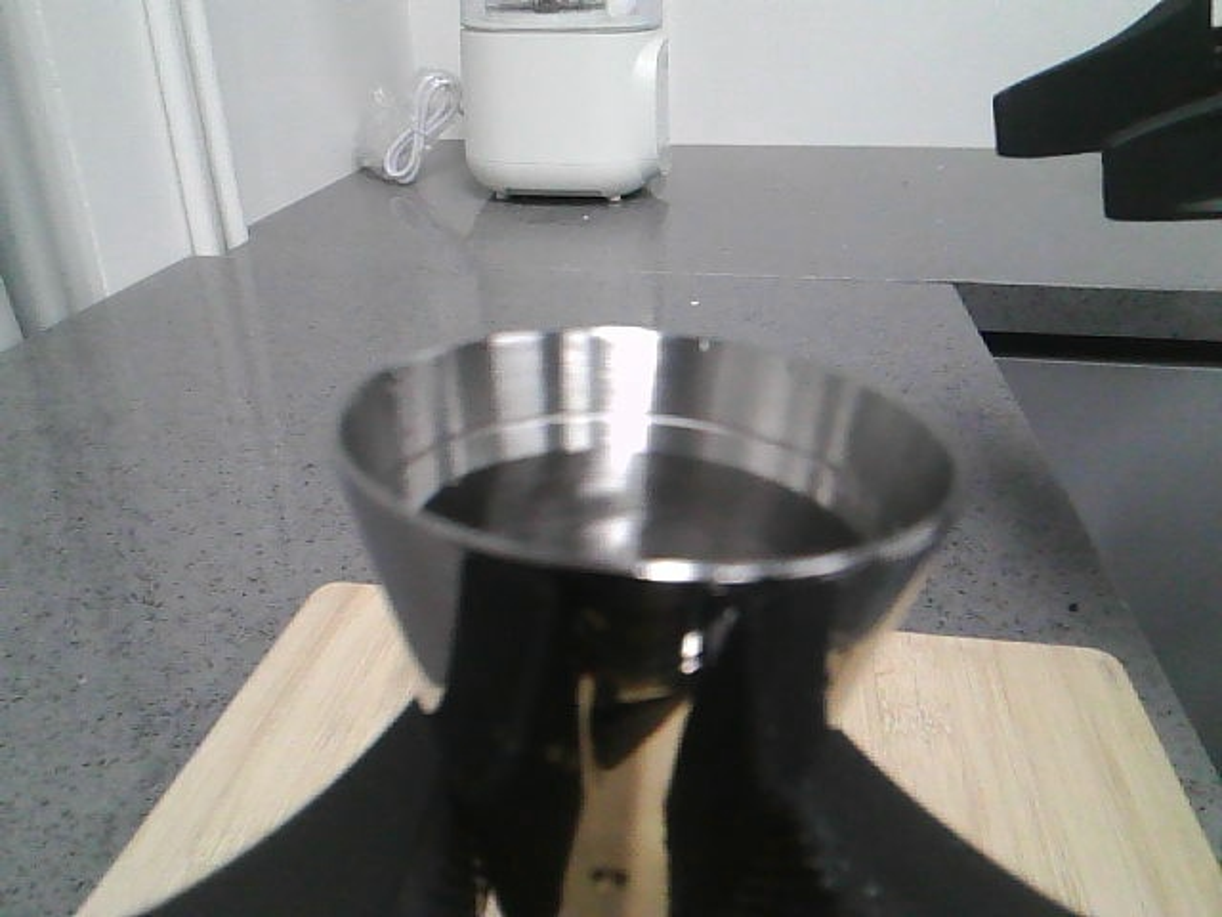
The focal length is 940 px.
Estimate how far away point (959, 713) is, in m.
0.285
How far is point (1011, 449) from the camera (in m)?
0.475
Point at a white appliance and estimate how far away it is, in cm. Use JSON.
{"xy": [566, 109], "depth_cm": 89.3}
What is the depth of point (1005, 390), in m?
0.540
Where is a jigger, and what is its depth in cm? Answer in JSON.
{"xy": [646, 539], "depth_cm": 12.6}
